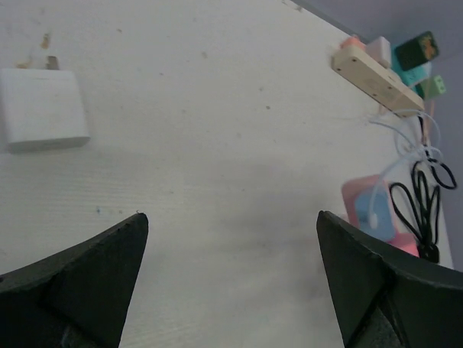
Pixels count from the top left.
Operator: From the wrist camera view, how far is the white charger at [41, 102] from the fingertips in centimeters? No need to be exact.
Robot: Around 18 centimeters, I'd say.
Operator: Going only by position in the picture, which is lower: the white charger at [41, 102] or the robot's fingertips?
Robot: In the picture, the robot's fingertips appear lower than the white charger at [41, 102].
